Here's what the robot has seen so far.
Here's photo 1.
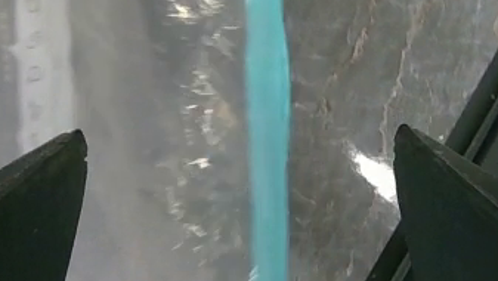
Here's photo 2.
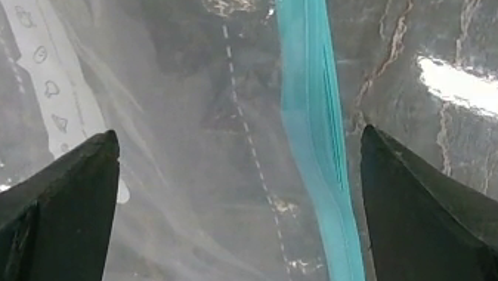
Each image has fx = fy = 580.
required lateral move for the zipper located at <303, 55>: right
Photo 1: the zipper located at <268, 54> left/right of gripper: right
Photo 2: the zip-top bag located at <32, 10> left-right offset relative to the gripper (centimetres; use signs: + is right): -9.1
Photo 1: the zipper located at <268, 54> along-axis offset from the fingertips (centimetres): 11.7
